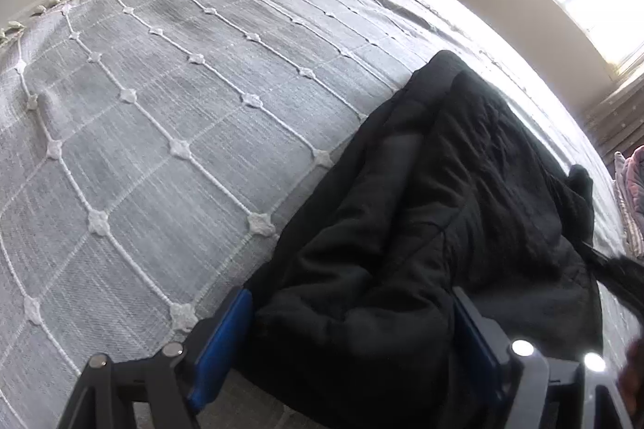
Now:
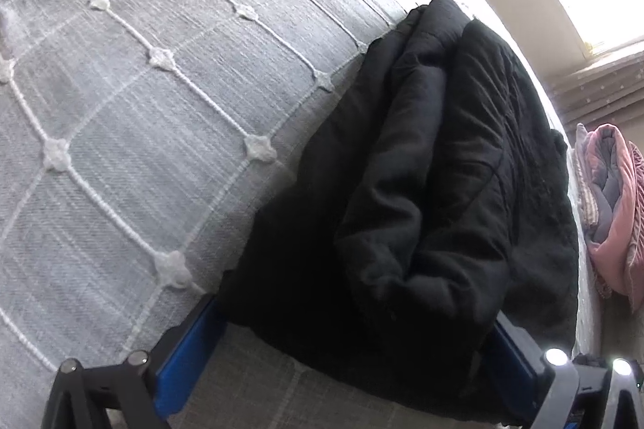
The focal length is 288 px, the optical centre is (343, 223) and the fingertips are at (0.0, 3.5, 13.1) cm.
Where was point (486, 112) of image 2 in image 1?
[447, 172]
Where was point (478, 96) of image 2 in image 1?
[442, 157]
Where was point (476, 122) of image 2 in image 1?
[433, 184]
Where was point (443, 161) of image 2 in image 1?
[397, 227]
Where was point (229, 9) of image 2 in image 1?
[237, 98]
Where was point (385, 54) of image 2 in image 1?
[368, 129]
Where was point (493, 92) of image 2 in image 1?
[464, 149]
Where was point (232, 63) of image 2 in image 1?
[238, 150]
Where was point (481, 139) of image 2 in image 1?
[436, 201]
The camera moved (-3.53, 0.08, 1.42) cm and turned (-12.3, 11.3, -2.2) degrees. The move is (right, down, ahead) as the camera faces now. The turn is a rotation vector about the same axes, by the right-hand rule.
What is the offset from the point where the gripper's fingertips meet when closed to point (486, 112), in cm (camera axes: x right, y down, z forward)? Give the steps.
In image 1: (447, 172)
Lens distortion: too large to triangulate
Depth by eye ≈ 12.4 cm
Right of the camera ≈ 7.1 cm
Down from the camera ≈ -5.6 cm
From the fingertips = (right, down, depth) - fingertips = (7.1, -5.6, 12.4) - (0.0, 3.5, 13.1) = (7.1, -9.1, -0.7) cm
Would the fingertips close on that exact spot? no
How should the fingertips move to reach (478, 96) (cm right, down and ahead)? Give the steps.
In image 1: (442, 157)
Lens distortion: too large to triangulate
Depth by eye ≈ 12.7 cm
Right of the camera ≈ 7.0 cm
Down from the camera ≈ -6.6 cm
From the fingertips = (right, down, depth) - fingertips = (7.0, -6.6, 12.7) - (0.0, 3.5, 13.1) = (7.0, -10.1, -0.4) cm
Would the fingertips close on that exact spot? no
